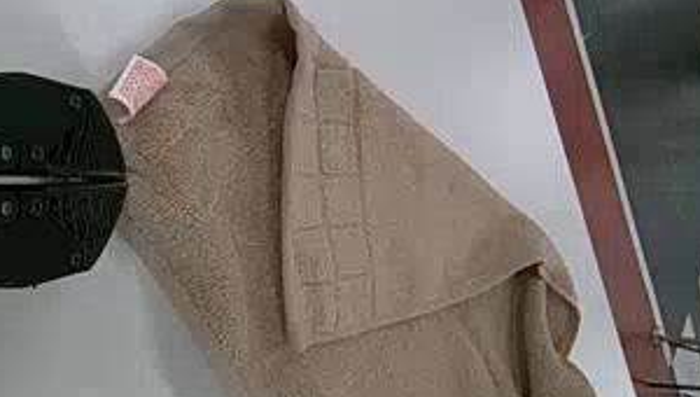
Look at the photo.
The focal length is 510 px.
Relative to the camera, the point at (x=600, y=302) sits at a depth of fifty-six centimetres.
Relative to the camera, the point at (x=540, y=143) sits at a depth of fifty centimetres.
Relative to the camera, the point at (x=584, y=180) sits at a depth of two hundred seventy-one centimetres.
